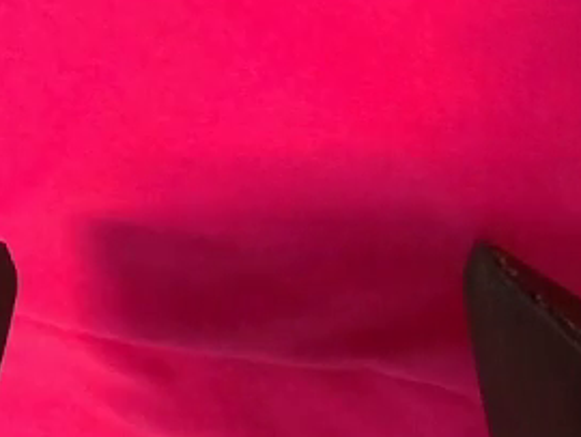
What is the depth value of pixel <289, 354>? around 175 millimetres
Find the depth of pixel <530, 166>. around 146 millimetres
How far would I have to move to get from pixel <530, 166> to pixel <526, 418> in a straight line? around 46 millimetres
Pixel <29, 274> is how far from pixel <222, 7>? around 77 millimetres
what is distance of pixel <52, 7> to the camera around 167 millimetres
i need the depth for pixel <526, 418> around 120 millimetres
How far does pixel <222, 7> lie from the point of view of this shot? around 155 millimetres
